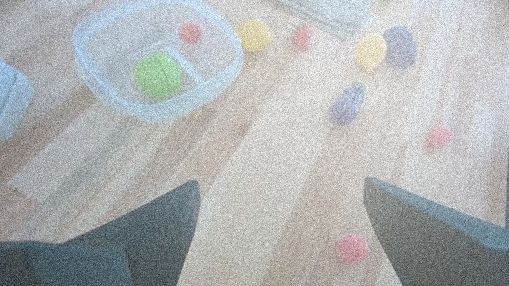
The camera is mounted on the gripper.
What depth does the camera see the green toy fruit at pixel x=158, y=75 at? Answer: 28.3 centimeters
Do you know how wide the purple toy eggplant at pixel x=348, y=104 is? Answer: 3.0 centimeters
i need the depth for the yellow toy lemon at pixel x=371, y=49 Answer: 36.4 centimeters
